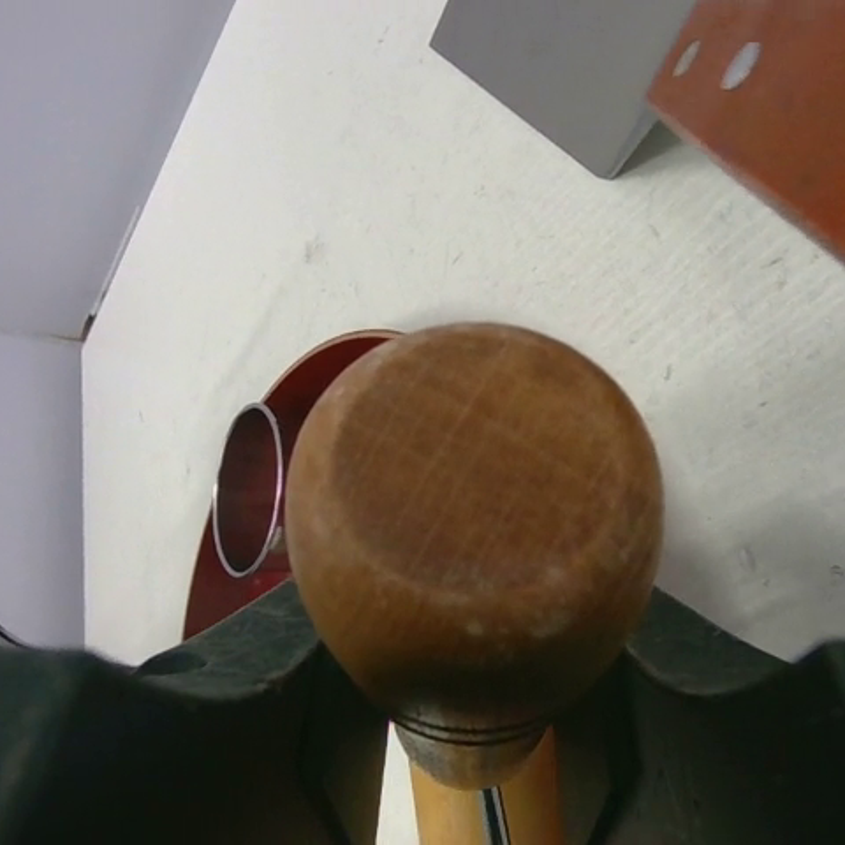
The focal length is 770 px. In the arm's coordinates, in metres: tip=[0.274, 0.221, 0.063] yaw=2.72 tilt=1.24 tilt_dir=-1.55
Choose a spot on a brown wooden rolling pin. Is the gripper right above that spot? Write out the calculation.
Brown wooden rolling pin: pixel (472, 509)
Going straight down, the gripper lands at: (676, 521)
Gap right in the image ≈ 0.067 m (measured in the arm's xy plane; from this camera angle, the point appears left of the landing spot)
Gap up in the image ≈ -0.002 m
Image right, in the arm's axes = (cos(yaw), sin(yaw)) = (cos(2.72), sin(2.72)) = (-0.912, 0.409)
Image up, in the arm's axes = (-sin(yaw), cos(yaw)) = (-0.409, -0.912)
Move = gap right · image right + gap up · image up = 0.067 · (-0.912, 0.409) + (-0.002) · (-0.409, -0.912) = (-0.060, 0.029) m
Goal = tip + move = (0.274, 0.221) + (-0.060, 0.029) = (0.214, 0.250) m
Distance to move = √((-0.060)² + 0.029²) = 0.067 m
Lined up (within 0.02 m)? 0.067 ≥ 0.02, so no
